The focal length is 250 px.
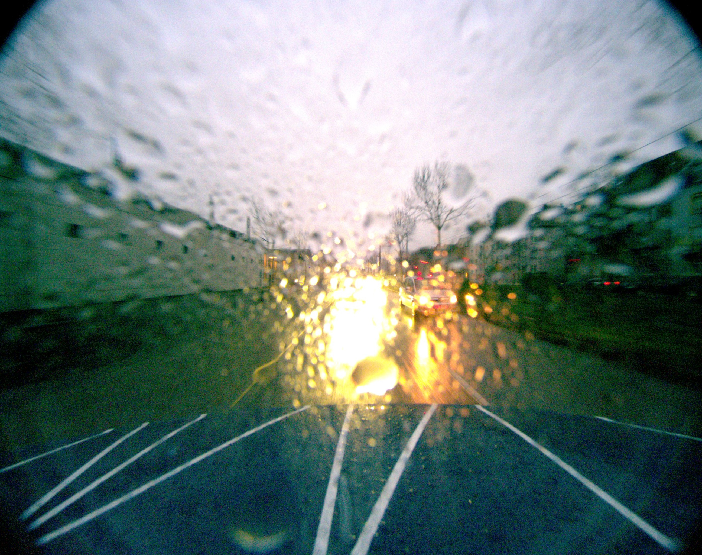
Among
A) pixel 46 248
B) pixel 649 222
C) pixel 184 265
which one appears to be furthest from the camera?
pixel 649 222

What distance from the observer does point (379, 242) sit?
29.0 meters

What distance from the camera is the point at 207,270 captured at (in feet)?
67.9

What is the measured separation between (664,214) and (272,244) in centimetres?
4568

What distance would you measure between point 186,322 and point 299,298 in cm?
1067

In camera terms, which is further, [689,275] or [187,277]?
[689,275]

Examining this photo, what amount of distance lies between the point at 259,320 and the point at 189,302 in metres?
8.54

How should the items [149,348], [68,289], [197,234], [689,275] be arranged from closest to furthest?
[149,348] → [68,289] → [197,234] → [689,275]

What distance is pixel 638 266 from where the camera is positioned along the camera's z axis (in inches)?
1287

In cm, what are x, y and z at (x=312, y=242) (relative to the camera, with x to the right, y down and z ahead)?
(-485, -461, 3038)

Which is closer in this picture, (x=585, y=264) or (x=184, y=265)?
(x=184, y=265)

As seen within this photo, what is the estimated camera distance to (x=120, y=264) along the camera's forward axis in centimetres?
1307

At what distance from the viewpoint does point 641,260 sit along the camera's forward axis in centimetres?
3235

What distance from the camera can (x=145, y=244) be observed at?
574 inches

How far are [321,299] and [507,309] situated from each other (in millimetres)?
12183

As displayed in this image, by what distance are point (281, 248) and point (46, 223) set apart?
33.6 feet

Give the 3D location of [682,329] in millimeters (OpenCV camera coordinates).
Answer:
(9109, 1361, 6809)

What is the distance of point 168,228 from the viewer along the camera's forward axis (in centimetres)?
1646

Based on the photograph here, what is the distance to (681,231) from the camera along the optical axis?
93.1ft

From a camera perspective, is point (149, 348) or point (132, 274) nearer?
point (149, 348)

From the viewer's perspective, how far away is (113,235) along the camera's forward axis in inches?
499

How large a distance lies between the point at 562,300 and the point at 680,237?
94.3 feet

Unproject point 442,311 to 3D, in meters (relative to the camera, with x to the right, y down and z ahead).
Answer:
(3.55, 1.24, 9.74)
